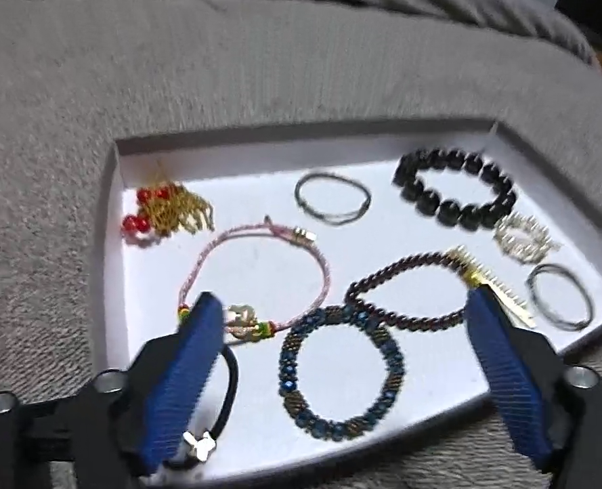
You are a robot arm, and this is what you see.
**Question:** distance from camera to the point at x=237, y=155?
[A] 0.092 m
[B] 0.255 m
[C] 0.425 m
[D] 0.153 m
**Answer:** B

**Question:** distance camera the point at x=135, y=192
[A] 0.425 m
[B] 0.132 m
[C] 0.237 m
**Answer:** C

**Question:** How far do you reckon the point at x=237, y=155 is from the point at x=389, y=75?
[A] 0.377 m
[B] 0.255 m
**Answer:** B

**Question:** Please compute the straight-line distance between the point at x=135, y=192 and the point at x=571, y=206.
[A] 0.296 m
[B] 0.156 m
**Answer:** A

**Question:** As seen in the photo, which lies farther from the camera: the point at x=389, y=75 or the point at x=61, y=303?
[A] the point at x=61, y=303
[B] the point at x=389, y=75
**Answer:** B

